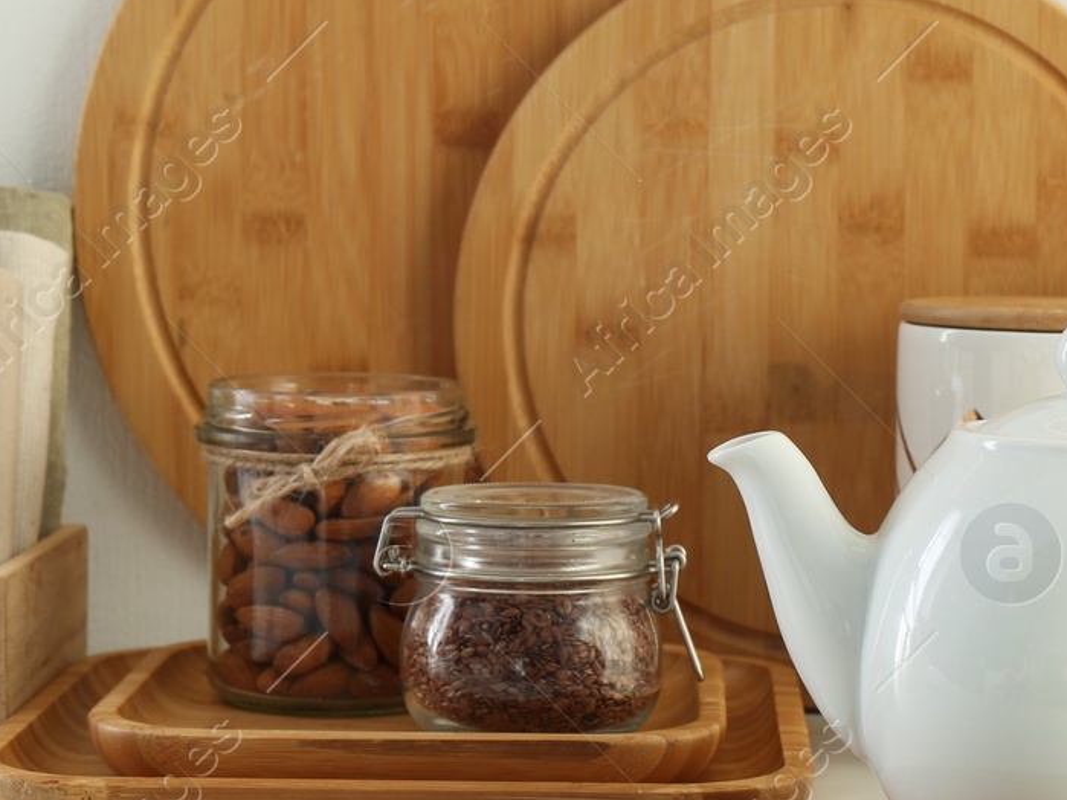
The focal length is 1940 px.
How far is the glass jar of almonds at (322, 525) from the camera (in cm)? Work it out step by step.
Opposite edges: (337, 373), (337, 712)
Physical size ~ 15.2 cm
Size in pixels = 712 - 373 = 339 px
Distance = focal length * physical size / size in pixels = 1940 * 15.2 / 339 = 87.0 cm
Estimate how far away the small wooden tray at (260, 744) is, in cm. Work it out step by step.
Opposite edges: (91, 709), (726, 720)
Physical size ~ 25.5 cm
Size in pixels = sqrt((726 - 91)**2 + (720 - 709)**2) = 635 px
Distance = focal length * physical size / size in pixels = 1940 * 25.5 / 635 = 77.9 cm
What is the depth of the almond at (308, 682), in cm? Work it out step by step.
Opposite edges: (269, 683), (353, 680)
Physical size ~ 3.7 cm
Size in pixels = sqrt((353 - 269)**2 + (683 - 680)**2) = 84 px
Distance = focal length * physical size / size in pixels = 1940 * 3.7 / 84 = 85.5 cm
